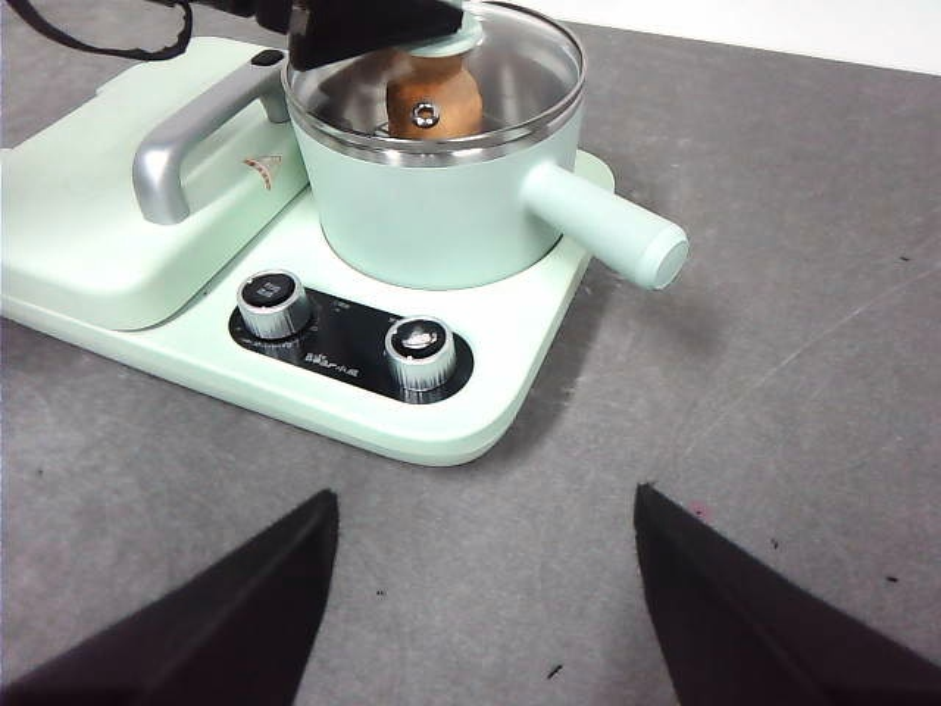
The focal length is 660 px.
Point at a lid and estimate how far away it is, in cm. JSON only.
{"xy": [472, 96], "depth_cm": 35.4}
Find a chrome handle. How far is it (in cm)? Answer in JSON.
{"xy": [158, 187], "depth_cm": 34.0}
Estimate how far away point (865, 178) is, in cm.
52.0
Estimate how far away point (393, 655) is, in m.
0.294
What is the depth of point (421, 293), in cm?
36.6
